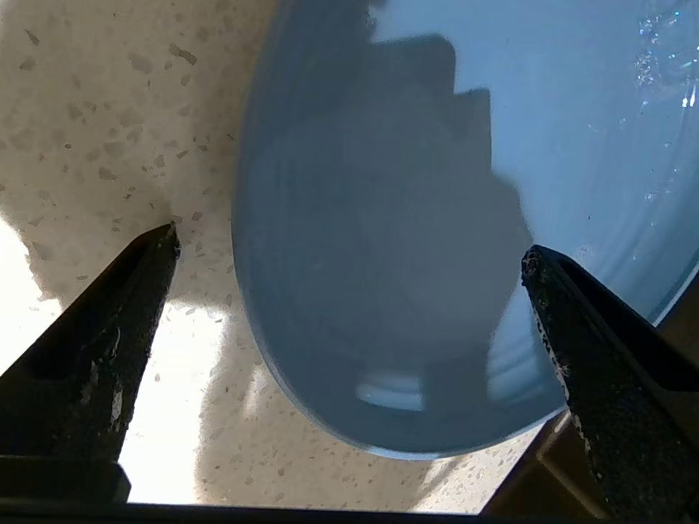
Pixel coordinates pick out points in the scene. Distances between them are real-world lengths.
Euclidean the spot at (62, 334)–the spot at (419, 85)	107 mm
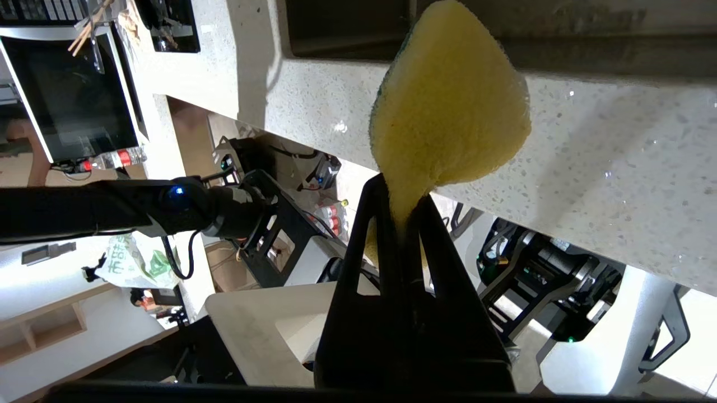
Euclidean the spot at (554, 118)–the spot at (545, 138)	13 mm
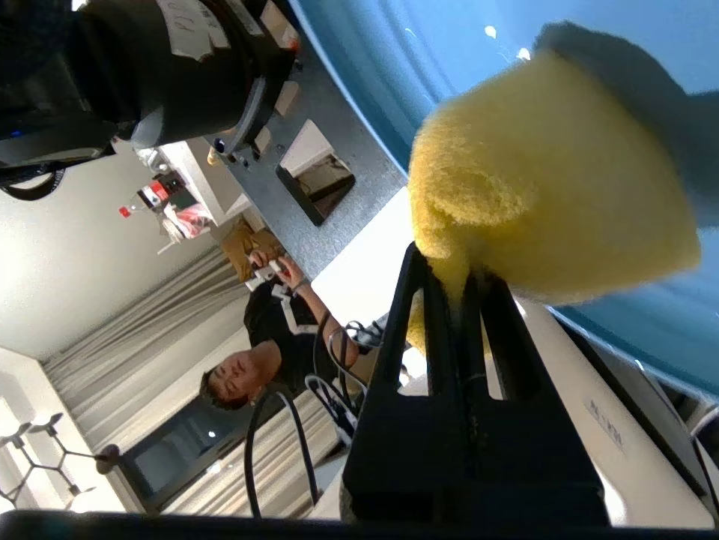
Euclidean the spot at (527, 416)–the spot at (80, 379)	4305 mm
